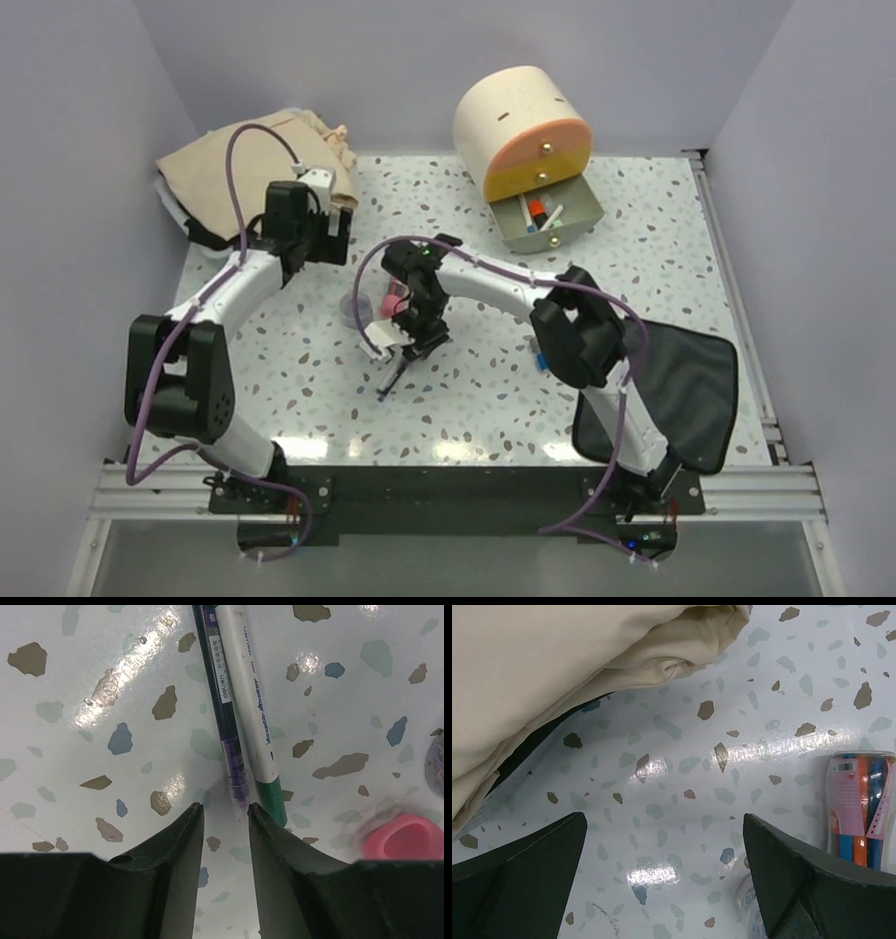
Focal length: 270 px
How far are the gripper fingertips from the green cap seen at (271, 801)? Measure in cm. 2.6 cm
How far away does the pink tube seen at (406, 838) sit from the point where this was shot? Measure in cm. 14.1 cm
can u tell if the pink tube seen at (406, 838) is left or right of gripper right
